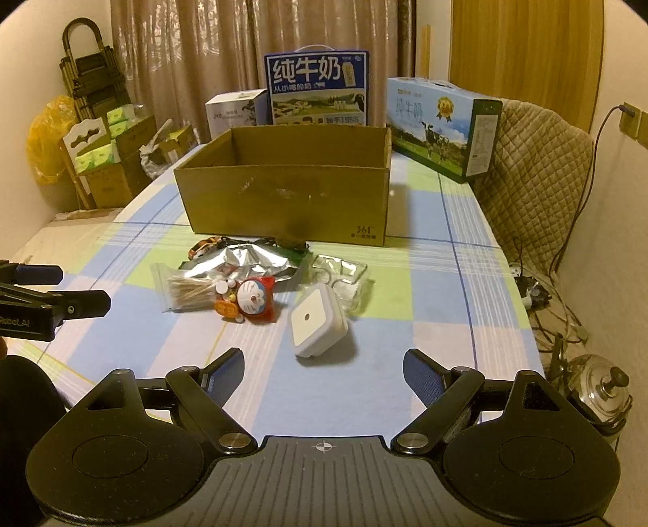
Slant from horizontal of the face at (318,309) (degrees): 42 deg
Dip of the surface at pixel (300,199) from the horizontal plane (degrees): 89 deg
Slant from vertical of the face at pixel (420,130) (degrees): 1 deg
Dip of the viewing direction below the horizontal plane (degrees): 41 deg
